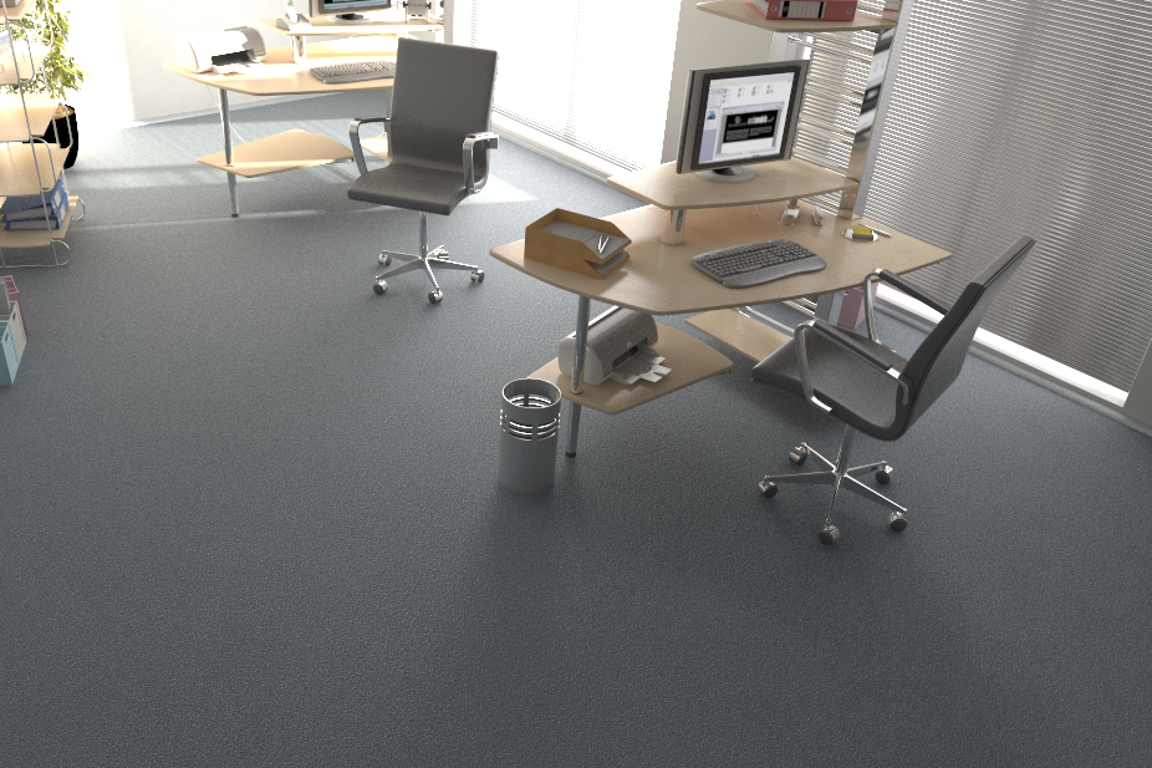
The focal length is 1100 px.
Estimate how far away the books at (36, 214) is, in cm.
546.9
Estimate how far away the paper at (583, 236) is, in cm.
389.7
